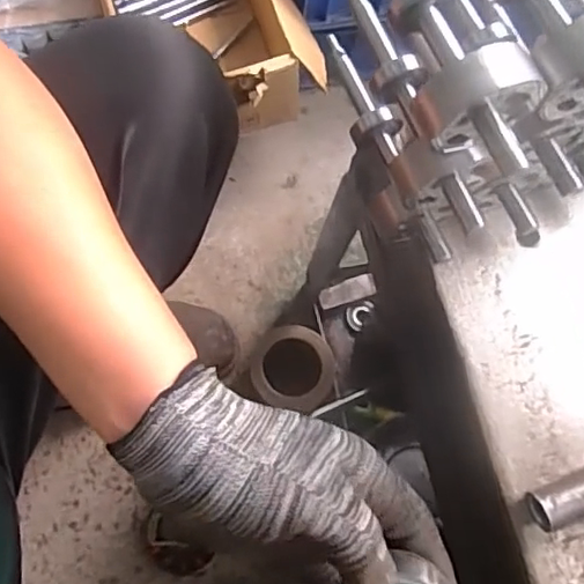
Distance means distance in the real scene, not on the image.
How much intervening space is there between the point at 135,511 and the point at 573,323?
21.29 inches

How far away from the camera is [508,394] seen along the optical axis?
398mm

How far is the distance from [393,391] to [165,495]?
529 millimetres

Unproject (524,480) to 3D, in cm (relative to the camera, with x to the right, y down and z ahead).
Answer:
(12.2, 9.9, 38.4)

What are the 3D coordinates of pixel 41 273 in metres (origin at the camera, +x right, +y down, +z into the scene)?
(-0.121, -0.010, 0.306)

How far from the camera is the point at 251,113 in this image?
736mm

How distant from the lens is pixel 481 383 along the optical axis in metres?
0.399

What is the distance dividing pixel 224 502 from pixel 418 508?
104 mm

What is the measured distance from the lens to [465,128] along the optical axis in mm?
291

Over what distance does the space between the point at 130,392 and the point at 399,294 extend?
531 mm

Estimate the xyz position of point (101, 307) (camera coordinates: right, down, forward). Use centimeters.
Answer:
(-9.2, 0.6, 30.8)

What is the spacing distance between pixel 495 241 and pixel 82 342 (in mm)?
256

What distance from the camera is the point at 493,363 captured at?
402 mm

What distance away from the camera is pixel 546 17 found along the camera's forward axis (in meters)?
0.318

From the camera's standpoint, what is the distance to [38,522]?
0.757 m

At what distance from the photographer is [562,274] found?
45.4 cm

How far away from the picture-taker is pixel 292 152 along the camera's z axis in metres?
0.893
